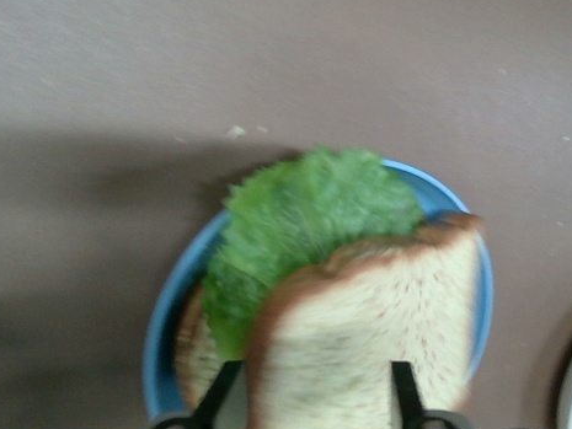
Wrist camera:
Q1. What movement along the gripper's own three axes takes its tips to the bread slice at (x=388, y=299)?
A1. right: 2.6 cm, up: 2.5 cm and forward: 2.0 cm

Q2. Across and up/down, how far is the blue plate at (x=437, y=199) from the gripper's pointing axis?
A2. right: 6.0 cm and up: 5.7 cm

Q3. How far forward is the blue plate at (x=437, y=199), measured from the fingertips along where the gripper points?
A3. about 10.5 cm

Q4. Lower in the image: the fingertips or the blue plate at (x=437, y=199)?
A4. the fingertips

